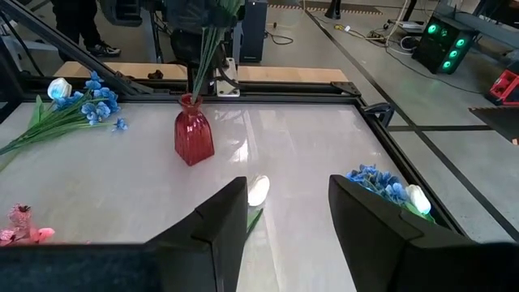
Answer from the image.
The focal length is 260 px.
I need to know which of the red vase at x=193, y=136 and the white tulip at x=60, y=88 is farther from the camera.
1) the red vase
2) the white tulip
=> 2) the white tulip
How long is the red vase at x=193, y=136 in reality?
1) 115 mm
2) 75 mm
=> 1) 115 mm
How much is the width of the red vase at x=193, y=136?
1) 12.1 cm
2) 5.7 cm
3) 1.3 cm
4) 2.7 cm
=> 2) 5.7 cm
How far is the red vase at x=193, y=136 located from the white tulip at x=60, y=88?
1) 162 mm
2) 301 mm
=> 2) 301 mm
